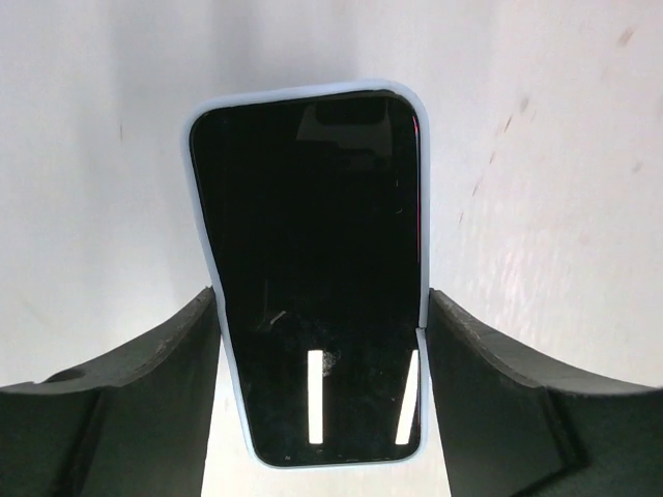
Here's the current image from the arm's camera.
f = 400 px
**Question:** For my lab report, what is the width of the phone? A rough figure will do.
**Answer:** 0.08 m

